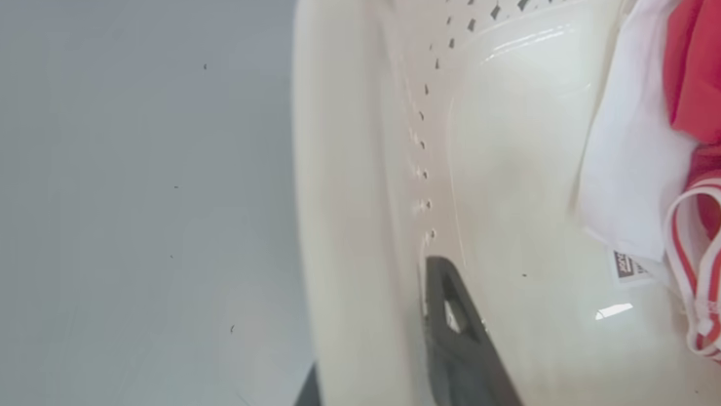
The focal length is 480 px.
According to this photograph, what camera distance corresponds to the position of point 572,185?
194 mm

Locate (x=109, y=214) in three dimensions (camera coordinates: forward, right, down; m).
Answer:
(0.222, -0.110, 0.005)

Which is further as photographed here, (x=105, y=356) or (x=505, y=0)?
(x=105, y=356)

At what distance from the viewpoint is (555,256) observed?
195mm

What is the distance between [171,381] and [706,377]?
9.15 inches

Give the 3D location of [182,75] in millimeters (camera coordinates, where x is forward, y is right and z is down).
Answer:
(216, -77, -56)

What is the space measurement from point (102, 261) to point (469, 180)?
0.165 metres

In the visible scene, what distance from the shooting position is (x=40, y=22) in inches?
8.71

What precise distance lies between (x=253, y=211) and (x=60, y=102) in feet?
0.319

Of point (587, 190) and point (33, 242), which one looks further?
point (33, 242)

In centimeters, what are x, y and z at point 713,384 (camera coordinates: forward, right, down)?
(18.5, 14.9, 7.7)

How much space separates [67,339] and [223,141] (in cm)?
11.4

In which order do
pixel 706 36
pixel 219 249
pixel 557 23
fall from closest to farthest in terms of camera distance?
pixel 706 36, pixel 557 23, pixel 219 249

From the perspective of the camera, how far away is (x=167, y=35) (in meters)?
0.216

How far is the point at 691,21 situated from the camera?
16.9 cm

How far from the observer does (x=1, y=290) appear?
22.9 centimetres

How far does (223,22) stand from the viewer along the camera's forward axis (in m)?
0.213

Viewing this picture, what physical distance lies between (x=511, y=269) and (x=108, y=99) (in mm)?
189

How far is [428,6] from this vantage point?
0.152m

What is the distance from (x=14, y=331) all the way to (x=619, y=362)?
26.8cm

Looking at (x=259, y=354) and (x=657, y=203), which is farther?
(x=259, y=354)

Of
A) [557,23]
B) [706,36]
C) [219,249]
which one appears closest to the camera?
[706,36]

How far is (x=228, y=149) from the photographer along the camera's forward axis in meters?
0.216
